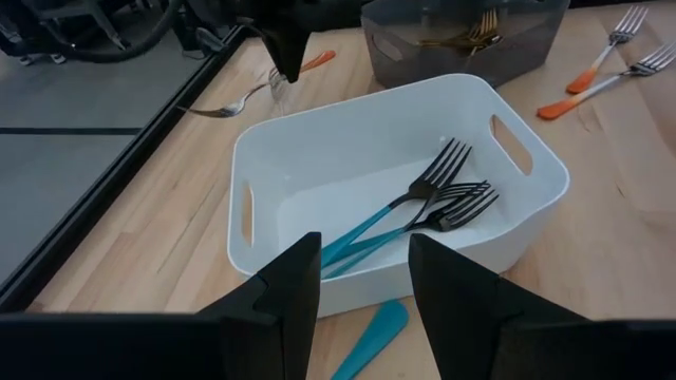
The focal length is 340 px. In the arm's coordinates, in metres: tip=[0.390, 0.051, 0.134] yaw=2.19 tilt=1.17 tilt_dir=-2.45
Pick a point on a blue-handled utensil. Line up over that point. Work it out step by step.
Blue-handled utensil: pixel (456, 214)
Where the gripper would land: below the picture
Offset right in the picture ≈ 0.061 m
Offset up in the picture ≈ 0.116 m
Picture right, in the arm's axes = (cos(yaw), sin(yaw)) = (cos(2.19), sin(2.19)) = (-0.580, 0.814)
Picture up, in the arm's axes = (-sin(yaw), cos(yaw)) = (-0.814, -0.580)
Move = offset right × picture right + offset up × picture up = 0.061 × (-0.580, 0.814) + 0.116 × (-0.814, -0.580) = (-0.130, -0.018) m
Target = tip + move = (0.390, 0.051) + (-0.130, -0.018) = (0.260, 0.033) m
Distance to move = √((-0.130)² + (-0.018)²) = 0.131 m
Lined up before the move (within 0.02 m)? 0.131 ≥ 0.02, so no
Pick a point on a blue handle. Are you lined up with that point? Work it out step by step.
Blue handle: pixel (388, 322)
Where the gripper would land: below the picture
Offset right in the picture ≈ -0.002 m
Offset up in the picture ≈ 0.039 m
Picture right, in the arm's axes = (cos(yaw), sin(yaw)) = (cos(2.19), sin(2.19)) = (-0.580, 0.814)
Picture up, in the arm's axes = (-sin(yaw), cos(yaw)) = (-0.814, -0.580)
Move = offset right × picture right + offset up × picture up = -0.002 × (-0.580, 0.814) + 0.039 × (-0.814, -0.580) = (-0.031, -0.024) m
Target = tip + move = (0.390, 0.051) + (-0.031, -0.024) = (0.359, 0.027) m
Distance to move = √((-0.031)² + (-0.024)²) = 0.039 m
Lined up (within 0.02 m)? 0.039 ≥ 0.02, so no
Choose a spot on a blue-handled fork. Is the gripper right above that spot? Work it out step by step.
Blue-handled fork: pixel (442, 170)
Where the gripper would land: below the picture
Offset right in the picture ≈ 0.060 m
Offset up in the picture ≈ 0.164 m
Picture right, in the arm's axes = (cos(yaw), sin(yaw)) = (cos(2.19), sin(2.19)) = (-0.580, 0.814)
Picture up, in the arm's axes = (-sin(yaw), cos(yaw)) = (-0.814, -0.580)
Move = offset right × picture right + offset up × picture up = 0.060 × (-0.580, 0.814) + 0.164 × (-0.814, -0.580) = (-0.168, -0.046) m
Target = tip + move = (0.390, 0.051) + (-0.168, -0.046) = (0.222, 0.005) m
Distance to move = √((-0.168)² + (-0.046)²) = 0.174 m
Lined up (within 0.02 m)? 0.174 ≥ 0.02, so no
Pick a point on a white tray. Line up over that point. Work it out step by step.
White tray: pixel (327, 162)
Where the gripper would land: below the picture
Offset right in the picture ≈ -0.038 m
Offset up in the picture ≈ 0.174 m
Picture right, in the arm's axes = (cos(yaw), sin(yaw)) = (cos(2.19), sin(2.19)) = (-0.580, 0.814)
Picture up, in the arm's axes = (-sin(yaw), cos(yaw)) = (-0.814, -0.580)
Move = offset right × picture right + offset up × picture up = -0.038 × (-0.580, 0.814) + 0.174 × (-0.814, -0.580) = (-0.120, -0.132) m
Target = tip + move = (0.390, 0.051) + (-0.120, -0.132) = (0.270, -0.081) m
Distance to move = √((-0.120)² + (-0.132)²) = 0.178 m
Lined up before the move (within 0.02 m)? 0.178 ≥ 0.02, so no
